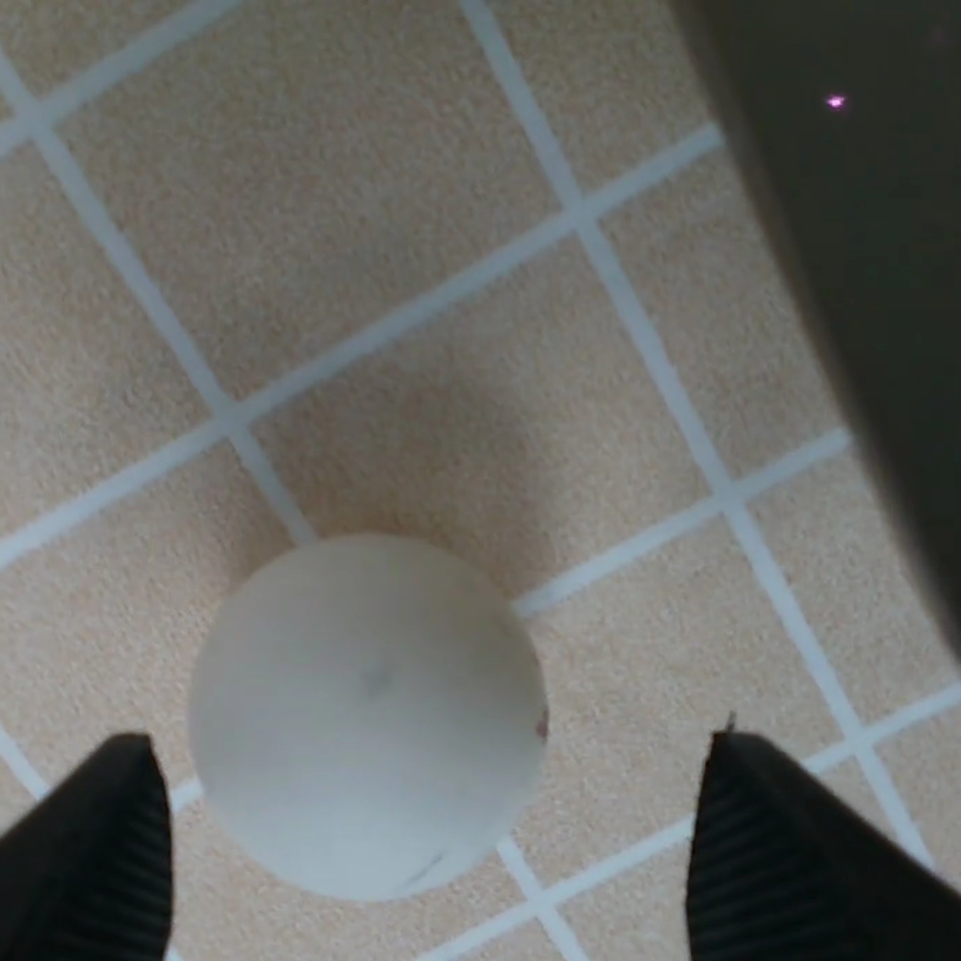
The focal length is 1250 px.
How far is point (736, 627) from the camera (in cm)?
15.4
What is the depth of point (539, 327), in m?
0.14
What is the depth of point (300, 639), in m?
0.12
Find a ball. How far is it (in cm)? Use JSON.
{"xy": [367, 710], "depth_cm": 11.7}
